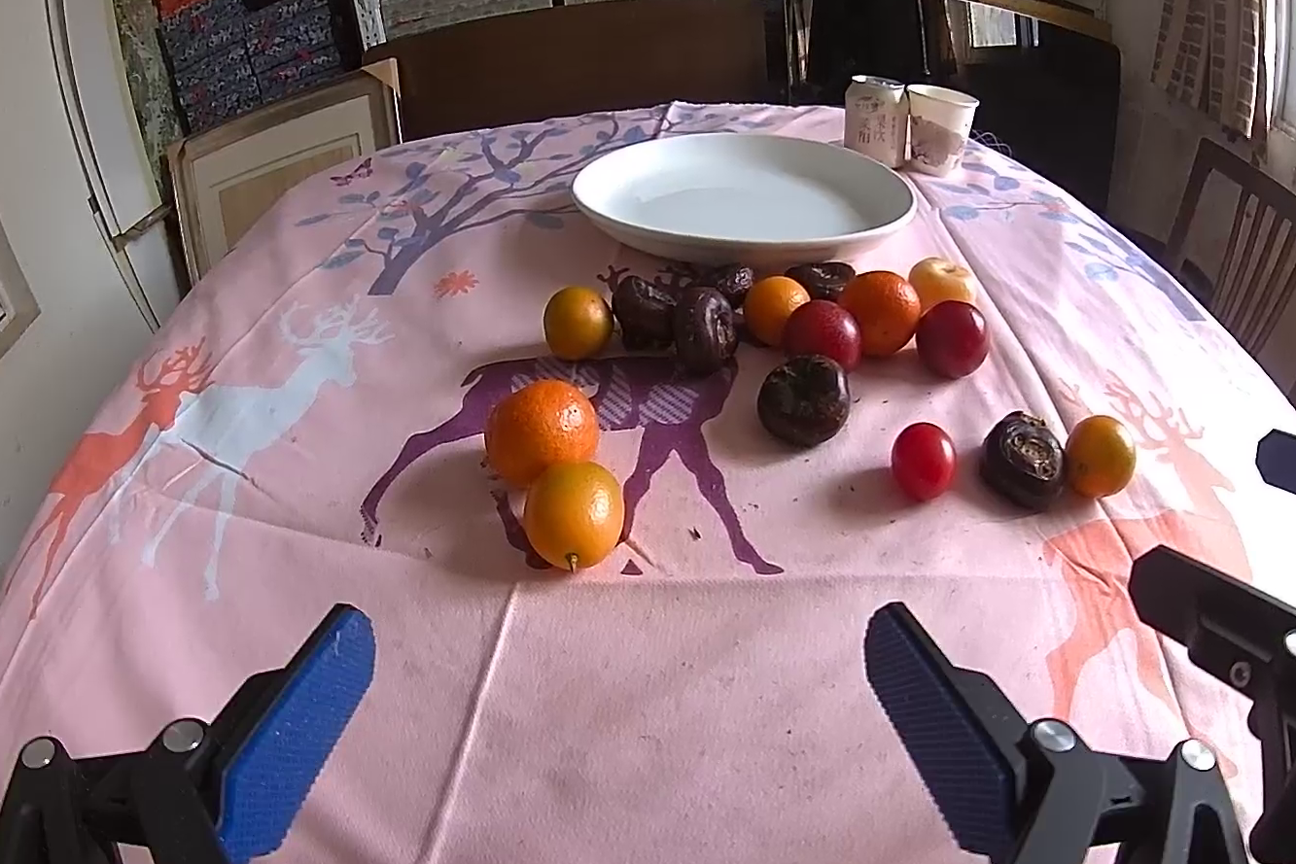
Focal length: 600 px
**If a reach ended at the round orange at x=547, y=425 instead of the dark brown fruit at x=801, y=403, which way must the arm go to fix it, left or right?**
right

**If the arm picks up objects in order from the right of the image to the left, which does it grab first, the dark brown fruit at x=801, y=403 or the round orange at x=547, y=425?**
the dark brown fruit

